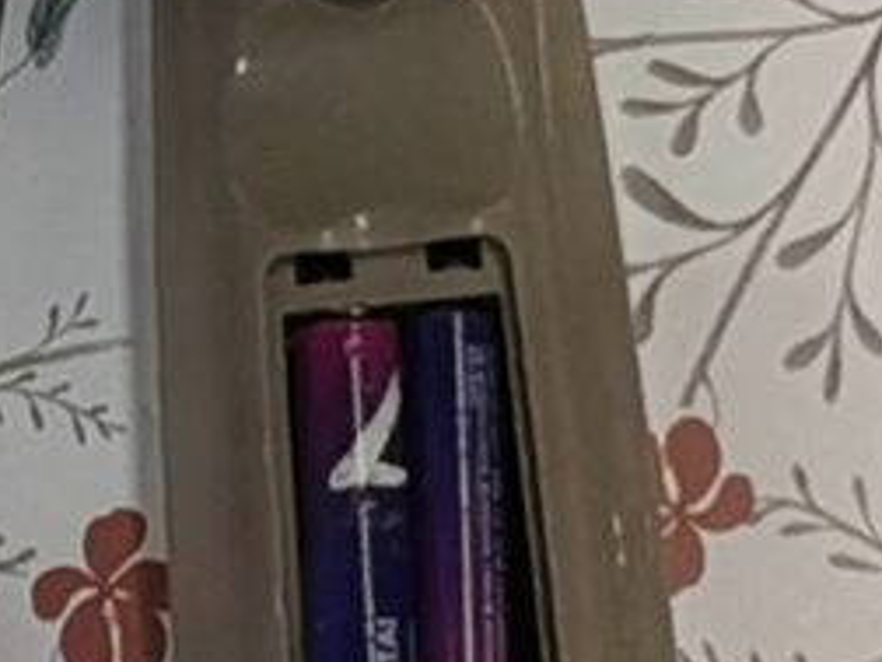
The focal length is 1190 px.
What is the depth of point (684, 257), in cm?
13.6
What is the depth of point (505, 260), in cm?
11.4
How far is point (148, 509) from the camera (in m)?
0.128
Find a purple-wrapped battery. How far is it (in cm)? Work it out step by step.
Position in the image: (348, 366)
Edges: (298, 521), (410, 515)
Span in pixels = √((410 − 298)² + (521 − 515)²) = 112 px
Real span ≈ 1.0 cm
Distance from the camera = focal length × real span ÷ span in pixels = 1190 × 1.0 ÷ 112 = 10.6 cm
